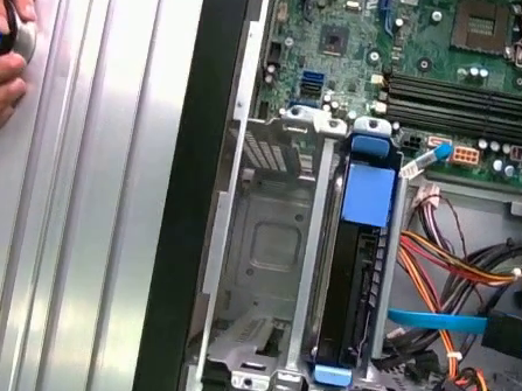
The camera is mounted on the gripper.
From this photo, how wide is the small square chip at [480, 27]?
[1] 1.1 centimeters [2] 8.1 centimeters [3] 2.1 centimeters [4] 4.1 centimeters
4
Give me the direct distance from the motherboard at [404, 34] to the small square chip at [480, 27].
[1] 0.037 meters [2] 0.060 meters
2
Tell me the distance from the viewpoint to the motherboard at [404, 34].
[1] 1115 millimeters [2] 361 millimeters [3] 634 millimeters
2
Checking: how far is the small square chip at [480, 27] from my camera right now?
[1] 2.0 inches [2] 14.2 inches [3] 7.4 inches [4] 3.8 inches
2
